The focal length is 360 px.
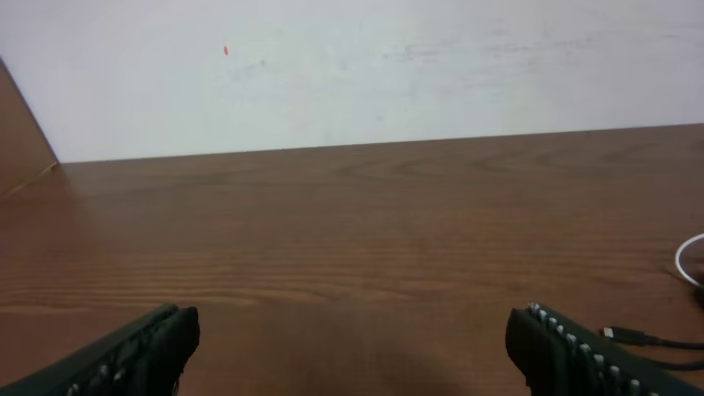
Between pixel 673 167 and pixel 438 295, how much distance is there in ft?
1.336

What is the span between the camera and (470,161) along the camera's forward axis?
1.729 feet

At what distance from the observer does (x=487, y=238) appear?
375 mm

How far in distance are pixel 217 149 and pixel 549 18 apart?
551 millimetres

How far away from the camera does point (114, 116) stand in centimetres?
57.3

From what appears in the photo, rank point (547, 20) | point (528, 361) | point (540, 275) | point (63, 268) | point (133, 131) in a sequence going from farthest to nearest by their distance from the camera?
point (133, 131) > point (547, 20) > point (63, 268) > point (540, 275) > point (528, 361)

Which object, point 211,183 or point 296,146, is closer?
point 211,183

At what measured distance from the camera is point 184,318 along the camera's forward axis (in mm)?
87

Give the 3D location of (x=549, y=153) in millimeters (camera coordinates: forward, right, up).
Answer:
(531, 291, 67)

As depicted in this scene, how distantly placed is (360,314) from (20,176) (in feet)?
2.019

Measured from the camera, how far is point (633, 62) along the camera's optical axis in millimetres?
541

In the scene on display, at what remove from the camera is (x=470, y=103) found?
1.870 ft

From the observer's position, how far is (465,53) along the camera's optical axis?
53.2 cm

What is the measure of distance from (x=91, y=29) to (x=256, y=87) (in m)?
0.242

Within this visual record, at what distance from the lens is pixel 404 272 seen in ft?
1.124

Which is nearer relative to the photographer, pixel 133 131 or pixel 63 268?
pixel 63 268

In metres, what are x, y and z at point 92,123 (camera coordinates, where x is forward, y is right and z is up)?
(0.579, -0.428, 0.122)
